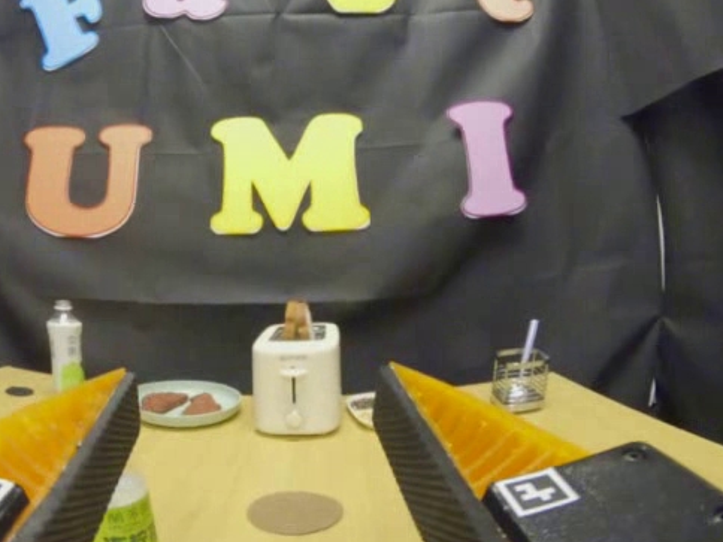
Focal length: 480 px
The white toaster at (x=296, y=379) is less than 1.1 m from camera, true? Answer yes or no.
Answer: Yes
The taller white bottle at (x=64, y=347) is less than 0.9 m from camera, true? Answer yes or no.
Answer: Yes
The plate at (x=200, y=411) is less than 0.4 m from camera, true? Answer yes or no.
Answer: No
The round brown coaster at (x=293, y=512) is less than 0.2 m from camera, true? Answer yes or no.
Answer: No
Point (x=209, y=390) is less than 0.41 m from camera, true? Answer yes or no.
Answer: No
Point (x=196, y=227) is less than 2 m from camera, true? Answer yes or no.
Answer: Yes
